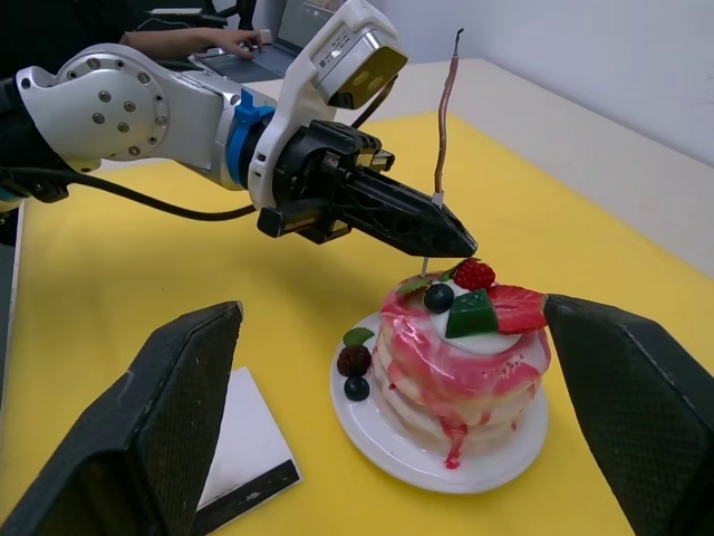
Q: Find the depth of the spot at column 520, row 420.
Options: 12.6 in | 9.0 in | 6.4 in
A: 9.0 in
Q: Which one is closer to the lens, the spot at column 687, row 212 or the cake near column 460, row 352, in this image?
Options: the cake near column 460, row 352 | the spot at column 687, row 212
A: the cake near column 460, row 352
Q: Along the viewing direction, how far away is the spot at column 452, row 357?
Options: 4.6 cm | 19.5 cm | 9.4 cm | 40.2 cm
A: 19.5 cm
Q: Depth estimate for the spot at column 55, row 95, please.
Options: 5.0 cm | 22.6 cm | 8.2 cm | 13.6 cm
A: 22.6 cm
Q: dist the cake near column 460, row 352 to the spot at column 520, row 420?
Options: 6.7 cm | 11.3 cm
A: 6.7 cm
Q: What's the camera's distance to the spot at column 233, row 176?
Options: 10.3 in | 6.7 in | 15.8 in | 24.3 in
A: 10.3 in
